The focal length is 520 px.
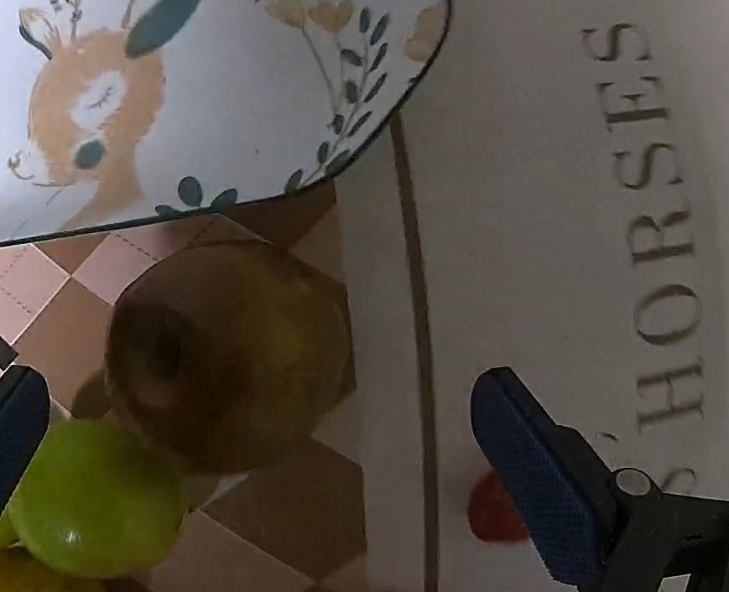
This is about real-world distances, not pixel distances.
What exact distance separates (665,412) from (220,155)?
17.9 centimetres

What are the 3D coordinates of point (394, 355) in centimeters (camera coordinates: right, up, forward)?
(1.0, -1.9, 16.7)

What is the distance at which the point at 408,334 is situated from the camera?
0.546ft

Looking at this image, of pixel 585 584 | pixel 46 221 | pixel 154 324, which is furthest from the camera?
pixel 46 221

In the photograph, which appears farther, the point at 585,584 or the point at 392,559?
the point at 392,559

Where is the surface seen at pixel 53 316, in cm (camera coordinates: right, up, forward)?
(-11.9, -1.1, 17.5)

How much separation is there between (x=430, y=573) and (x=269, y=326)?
0.116 metres

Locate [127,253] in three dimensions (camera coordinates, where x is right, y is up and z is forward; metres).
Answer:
(-0.085, 0.014, 0.172)

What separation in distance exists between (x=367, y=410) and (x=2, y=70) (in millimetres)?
204

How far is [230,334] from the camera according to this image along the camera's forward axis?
0.382 ft

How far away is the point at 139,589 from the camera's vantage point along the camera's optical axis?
6.95 inches

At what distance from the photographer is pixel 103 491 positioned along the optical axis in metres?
0.130

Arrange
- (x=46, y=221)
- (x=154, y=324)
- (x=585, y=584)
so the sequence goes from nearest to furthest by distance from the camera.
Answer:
1. (x=585, y=584)
2. (x=154, y=324)
3. (x=46, y=221)

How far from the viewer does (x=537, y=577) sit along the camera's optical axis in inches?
6.53

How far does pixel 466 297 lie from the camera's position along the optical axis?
165 millimetres

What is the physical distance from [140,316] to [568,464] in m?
0.100

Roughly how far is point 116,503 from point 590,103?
0.648 ft

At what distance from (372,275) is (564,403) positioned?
0.079m

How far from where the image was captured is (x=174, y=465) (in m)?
0.121

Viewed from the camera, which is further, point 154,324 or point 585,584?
point 154,324

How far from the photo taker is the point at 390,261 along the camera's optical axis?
166 millimetres

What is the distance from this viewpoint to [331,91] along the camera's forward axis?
0.504ft
